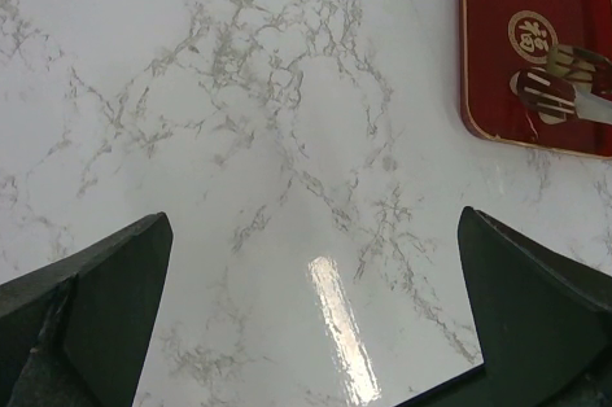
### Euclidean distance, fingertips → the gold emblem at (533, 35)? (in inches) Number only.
16.3

